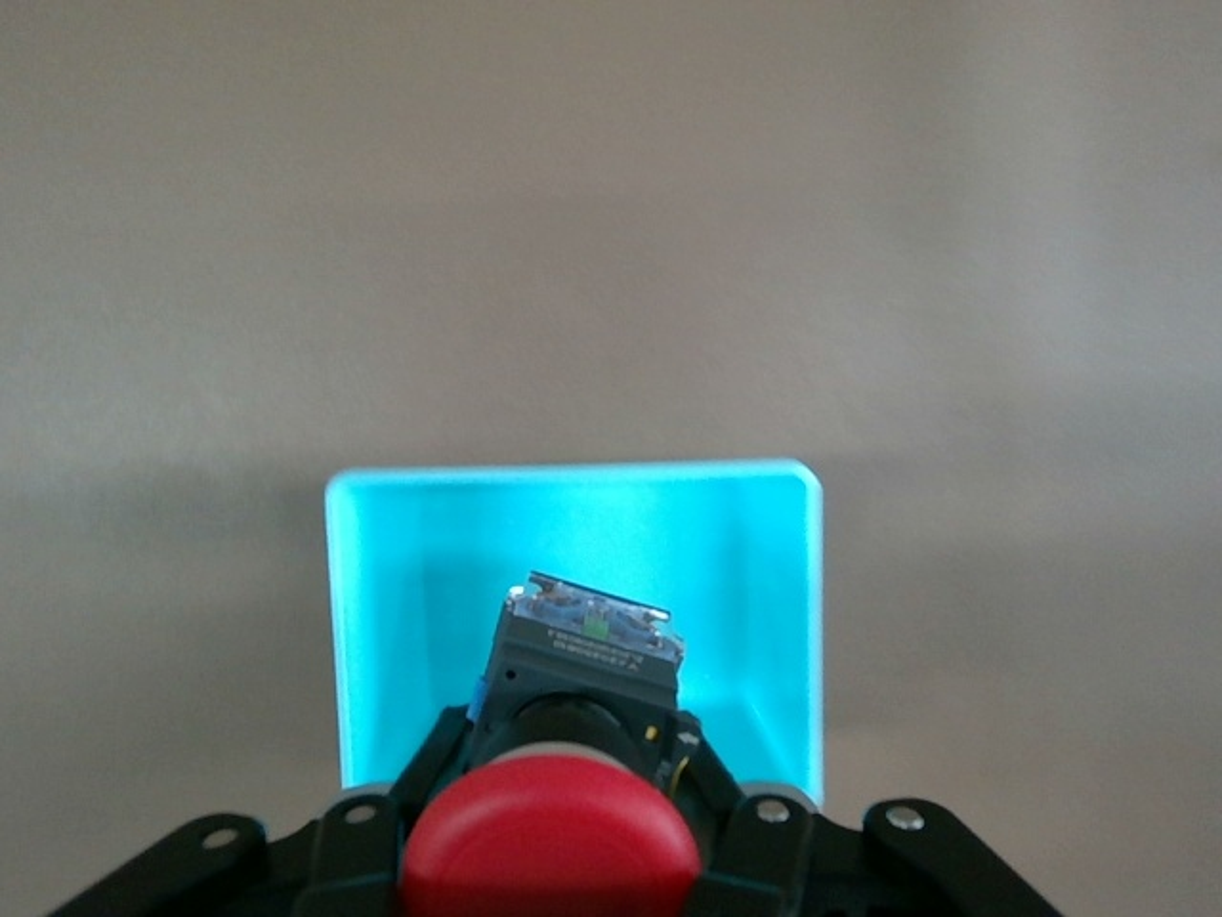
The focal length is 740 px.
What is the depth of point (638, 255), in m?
0.28
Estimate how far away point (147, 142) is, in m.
0.27
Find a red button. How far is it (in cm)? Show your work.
Position in the image: (550, 851)
Endpoints: (411, 832), (690, 832)
Apparent size = 690 − 411 = 279 px
True size ≈ 3.5 cm
Depth = focal length × true size ÷ apparent size = 740 × 3.5 ÷ 279 = 9.3 cm
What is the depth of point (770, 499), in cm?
25.0
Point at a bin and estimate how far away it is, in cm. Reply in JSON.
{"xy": [573, 526], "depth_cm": 28.5}
